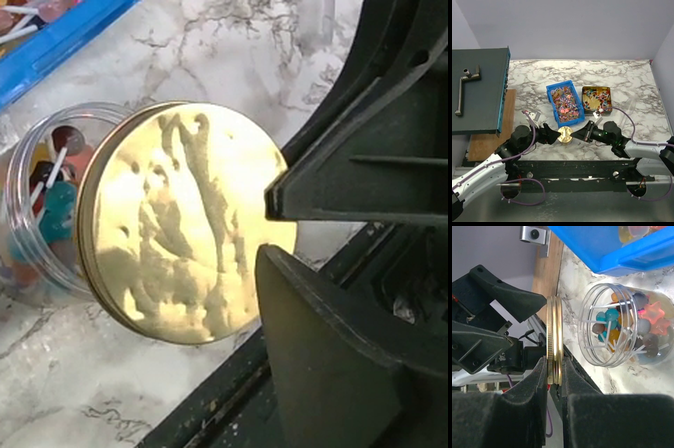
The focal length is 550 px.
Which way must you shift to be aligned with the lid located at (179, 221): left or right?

Hmm, right.

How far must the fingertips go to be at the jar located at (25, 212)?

Estimated at 0.070 meters.

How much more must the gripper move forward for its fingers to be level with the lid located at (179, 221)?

Roughly 0.026 meters.

